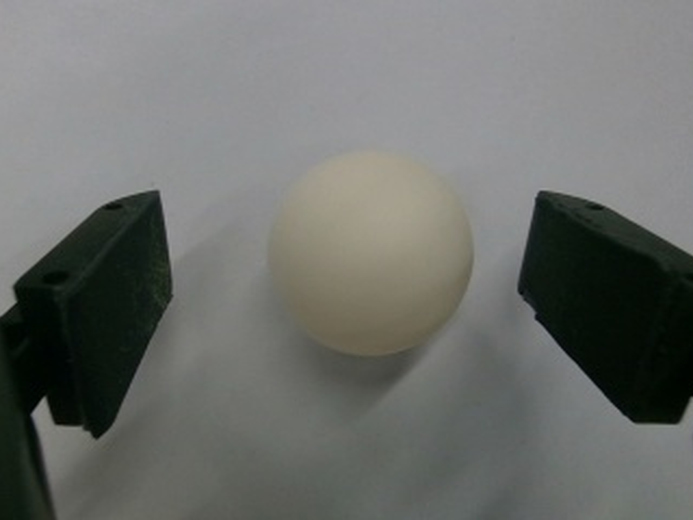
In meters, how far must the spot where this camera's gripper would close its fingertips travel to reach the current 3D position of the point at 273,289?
0.018

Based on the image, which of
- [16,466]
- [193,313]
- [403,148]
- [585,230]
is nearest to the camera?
[16,466]

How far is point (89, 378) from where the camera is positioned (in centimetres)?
6.3

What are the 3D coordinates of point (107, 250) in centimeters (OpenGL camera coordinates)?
(-3.6, 0.1, -6.7)

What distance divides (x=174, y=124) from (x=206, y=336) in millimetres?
57

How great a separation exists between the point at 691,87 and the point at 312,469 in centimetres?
15.2

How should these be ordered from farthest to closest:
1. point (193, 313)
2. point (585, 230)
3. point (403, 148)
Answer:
point (403, 148), point (193, 313), point (585, 230)

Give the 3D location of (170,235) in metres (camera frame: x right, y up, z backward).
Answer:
(-0.042, 0.006, -0.110)

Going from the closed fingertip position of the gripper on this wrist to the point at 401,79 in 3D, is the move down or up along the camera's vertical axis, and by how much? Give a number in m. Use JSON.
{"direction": "up", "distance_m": 0.046}

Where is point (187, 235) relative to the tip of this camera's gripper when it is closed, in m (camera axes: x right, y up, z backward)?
(-0.036, 0.001, -0.002)

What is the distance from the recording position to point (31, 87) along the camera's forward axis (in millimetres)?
119

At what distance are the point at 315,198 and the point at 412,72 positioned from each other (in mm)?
74

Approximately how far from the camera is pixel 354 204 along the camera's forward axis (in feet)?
0.256

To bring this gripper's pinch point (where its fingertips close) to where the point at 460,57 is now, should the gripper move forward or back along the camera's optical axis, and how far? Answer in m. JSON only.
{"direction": "forward", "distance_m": 0.031}

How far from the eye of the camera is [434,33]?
141mm

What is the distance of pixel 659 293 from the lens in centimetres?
6.6

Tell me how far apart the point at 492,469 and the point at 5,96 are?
0.150 meters

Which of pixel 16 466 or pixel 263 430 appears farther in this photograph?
pixel 263 430

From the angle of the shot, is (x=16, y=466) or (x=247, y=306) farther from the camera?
(x=247, y=306)

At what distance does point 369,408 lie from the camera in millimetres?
102

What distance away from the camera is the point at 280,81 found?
5.06 inches

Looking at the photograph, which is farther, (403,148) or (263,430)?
(403,148)

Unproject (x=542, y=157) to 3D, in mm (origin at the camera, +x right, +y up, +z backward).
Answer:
(53, 28, -130)

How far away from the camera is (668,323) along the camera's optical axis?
0.065m

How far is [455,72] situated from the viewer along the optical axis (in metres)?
0.137

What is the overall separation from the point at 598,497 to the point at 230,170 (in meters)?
0.111

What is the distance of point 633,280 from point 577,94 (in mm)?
90
